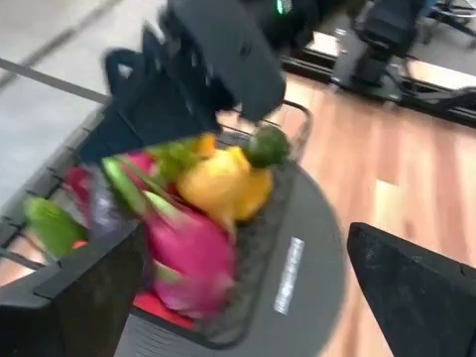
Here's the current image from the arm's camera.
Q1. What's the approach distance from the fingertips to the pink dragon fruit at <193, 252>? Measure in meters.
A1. 0.150m

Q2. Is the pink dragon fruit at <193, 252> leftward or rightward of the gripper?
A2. Left

